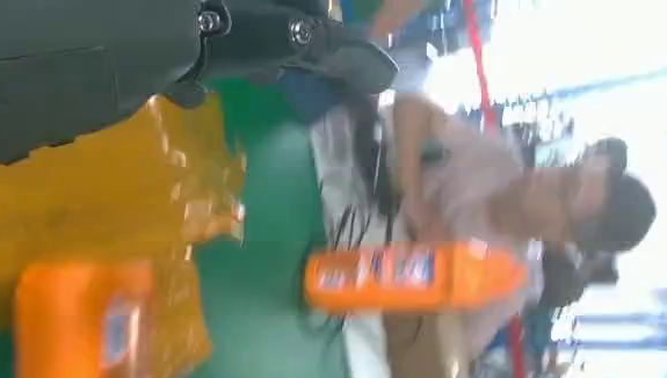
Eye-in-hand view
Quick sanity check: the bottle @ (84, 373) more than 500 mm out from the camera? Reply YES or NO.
NO
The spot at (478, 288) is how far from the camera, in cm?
57.4
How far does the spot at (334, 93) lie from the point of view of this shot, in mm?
708
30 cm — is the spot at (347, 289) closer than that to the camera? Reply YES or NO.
NO
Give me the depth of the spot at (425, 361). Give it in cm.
86.2
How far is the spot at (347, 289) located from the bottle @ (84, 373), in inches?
15.7
